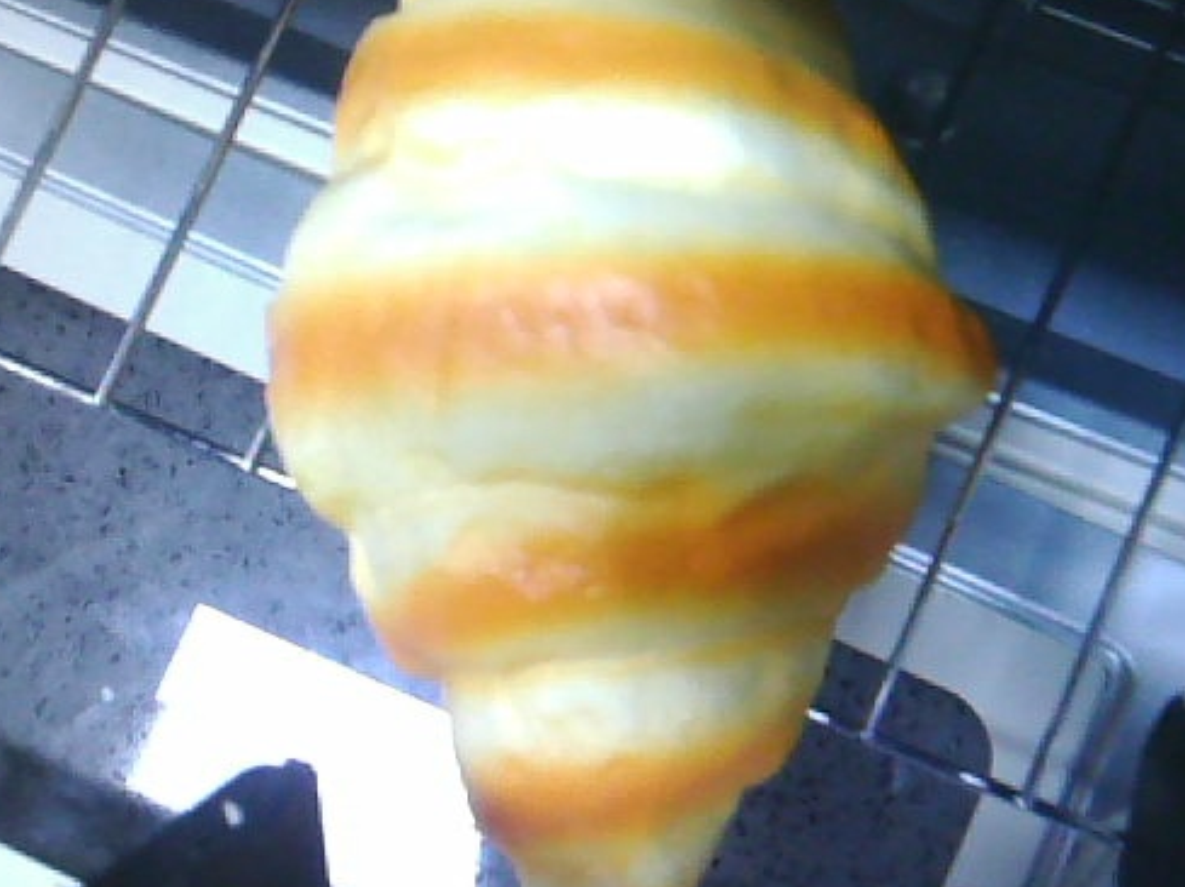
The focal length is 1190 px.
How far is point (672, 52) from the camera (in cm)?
12.6
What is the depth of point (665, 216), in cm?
11.9
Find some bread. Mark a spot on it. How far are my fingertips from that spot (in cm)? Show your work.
Where the fingertips would meet: pixel (728, 844), depth: about 11.7 cm
Bread: pixel (621, 425), depth: about 11.7 cm
Ahead = object depth - fingertip depth = 11.7 - 11.7 = 0.0 cm
Right of the fingertips: about -1.0 cm
Down from the fingertips: about -4.1 cm
Straight-line distance = sqrt(ahead^2 + right^2 + down^2) = sqrt(0.0^2 + (-1.0)^2 + (-4.1)^2) = 4.2 cm
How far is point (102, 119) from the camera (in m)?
0.221
